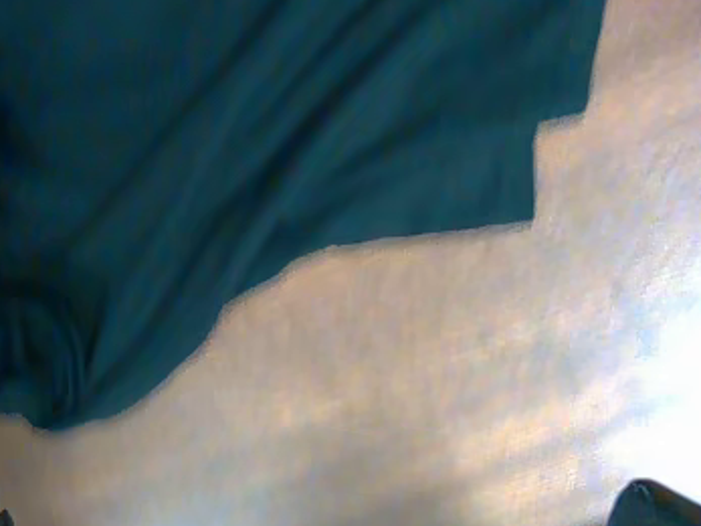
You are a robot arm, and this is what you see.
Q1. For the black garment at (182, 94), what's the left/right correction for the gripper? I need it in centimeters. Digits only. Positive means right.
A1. -8.8

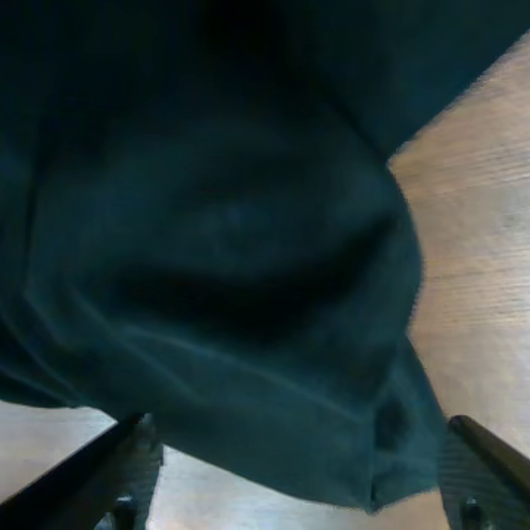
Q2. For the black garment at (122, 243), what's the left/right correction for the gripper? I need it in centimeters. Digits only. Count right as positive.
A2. -6.6

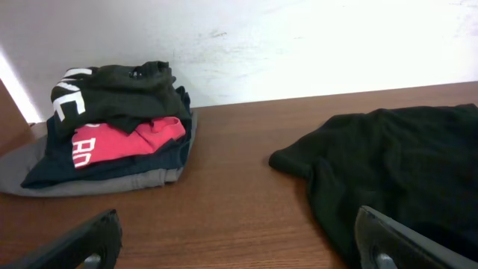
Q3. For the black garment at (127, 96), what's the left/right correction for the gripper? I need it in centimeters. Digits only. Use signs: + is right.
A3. -17.7

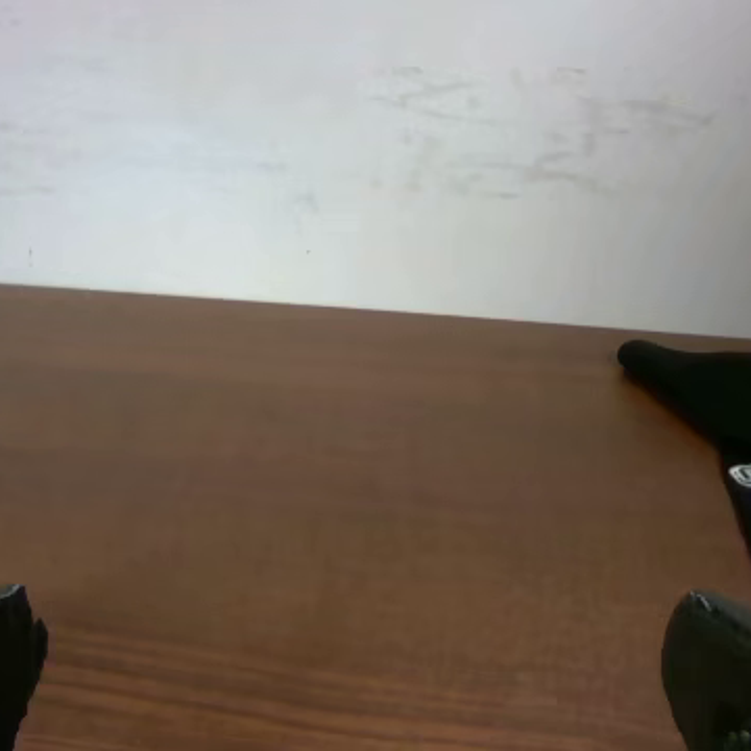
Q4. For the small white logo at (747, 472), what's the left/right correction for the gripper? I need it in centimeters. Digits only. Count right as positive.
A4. +24.1

